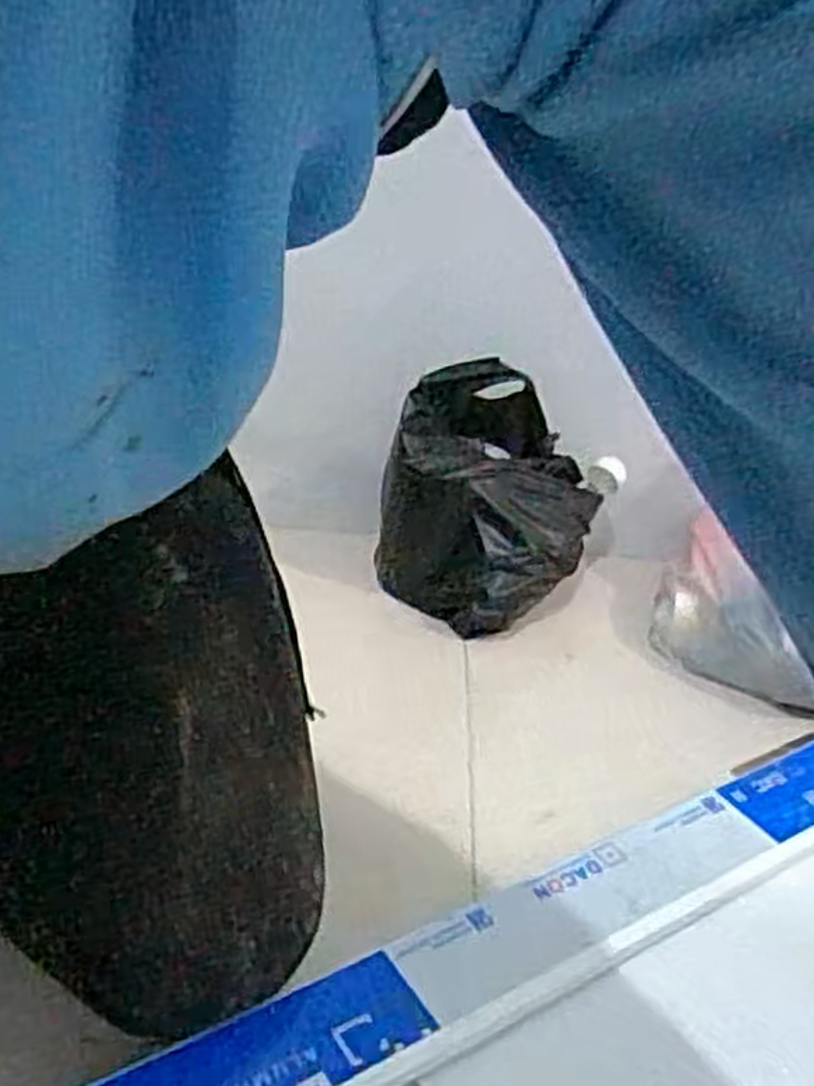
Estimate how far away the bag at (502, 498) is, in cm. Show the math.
Edges: (488, 358), (488, 635)
True size ~ 23.9 cm
Size in pixels = 635 - 358 = 277 px
Focal length ~ 1020 px
Depth = focal length * true size / size in pixels = 1020 * 23.9 / 277 = 88.0 cm
